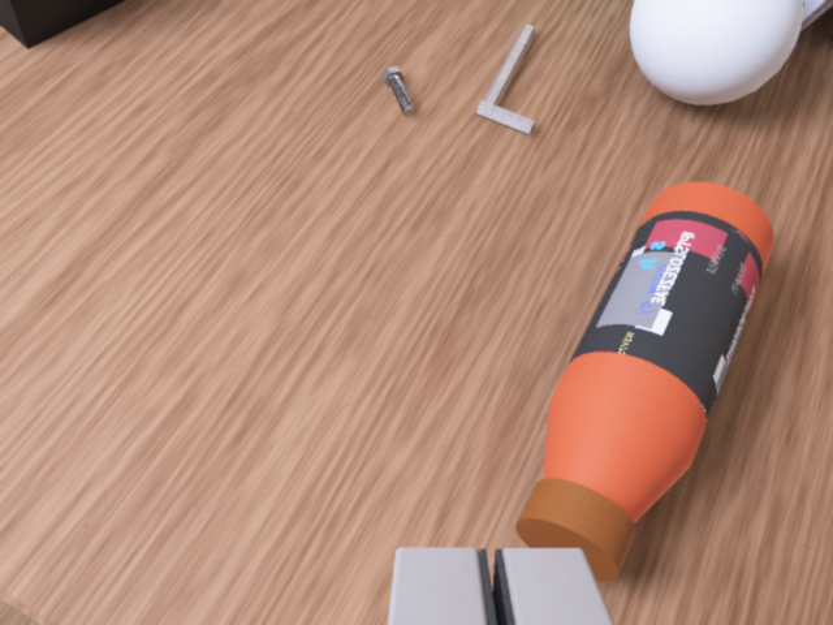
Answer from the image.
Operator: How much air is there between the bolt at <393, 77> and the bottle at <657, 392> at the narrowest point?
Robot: approx. 0.101 metres
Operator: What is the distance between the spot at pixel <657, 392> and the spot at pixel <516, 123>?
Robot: approx. 0.145 metres
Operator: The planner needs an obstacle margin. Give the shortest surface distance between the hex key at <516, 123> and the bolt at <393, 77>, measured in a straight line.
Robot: approx. 0.026 metres
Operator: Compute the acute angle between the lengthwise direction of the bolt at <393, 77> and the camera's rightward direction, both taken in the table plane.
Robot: approx. 71°
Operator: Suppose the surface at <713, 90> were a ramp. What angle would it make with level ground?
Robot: approx. 75°
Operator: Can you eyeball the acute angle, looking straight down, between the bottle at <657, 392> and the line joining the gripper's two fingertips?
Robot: approx. 61°
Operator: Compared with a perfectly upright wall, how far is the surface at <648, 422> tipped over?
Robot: approx. 69°
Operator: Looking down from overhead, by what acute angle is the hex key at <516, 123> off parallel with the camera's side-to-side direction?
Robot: approx. 67°
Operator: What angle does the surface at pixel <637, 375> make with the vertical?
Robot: approx. 77°
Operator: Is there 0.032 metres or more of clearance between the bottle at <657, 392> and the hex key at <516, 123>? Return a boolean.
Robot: true
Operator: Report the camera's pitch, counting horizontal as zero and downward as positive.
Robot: approx. 59°
